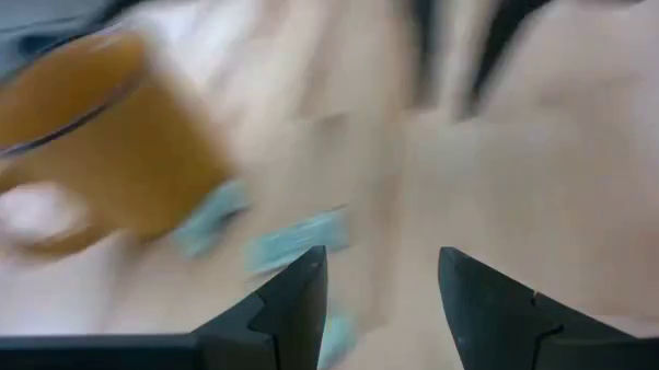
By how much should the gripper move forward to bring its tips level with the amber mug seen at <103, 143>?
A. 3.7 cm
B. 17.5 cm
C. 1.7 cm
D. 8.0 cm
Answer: D.
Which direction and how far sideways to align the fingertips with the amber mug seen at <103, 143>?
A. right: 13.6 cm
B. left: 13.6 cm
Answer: B.
